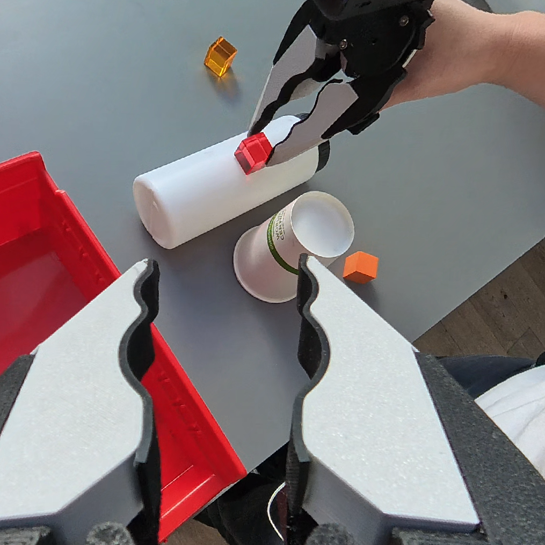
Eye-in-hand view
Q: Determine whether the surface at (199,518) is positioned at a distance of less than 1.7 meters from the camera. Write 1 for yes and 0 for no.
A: 1
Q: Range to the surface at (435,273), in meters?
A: 0.568 meters
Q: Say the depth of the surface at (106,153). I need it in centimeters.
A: 43.6 centimeters
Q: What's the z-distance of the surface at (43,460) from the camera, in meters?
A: 0.065 meters
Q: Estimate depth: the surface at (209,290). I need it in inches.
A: 17.2 inches
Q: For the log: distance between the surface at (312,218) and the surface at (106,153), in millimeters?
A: 223 millimeters
